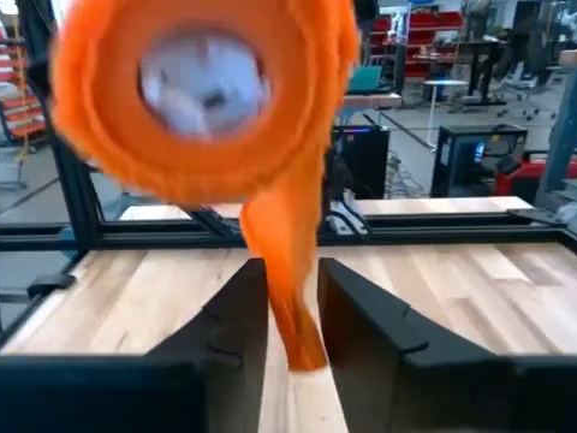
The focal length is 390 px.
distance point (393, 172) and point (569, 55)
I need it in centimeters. 154.5 centimeters
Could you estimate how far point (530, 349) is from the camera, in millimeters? 404 millimeters
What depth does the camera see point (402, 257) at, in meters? 0.573 meters
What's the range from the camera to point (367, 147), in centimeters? 246.7 centimeters
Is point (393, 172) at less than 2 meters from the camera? No
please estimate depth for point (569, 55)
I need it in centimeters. 162.2 centimeters
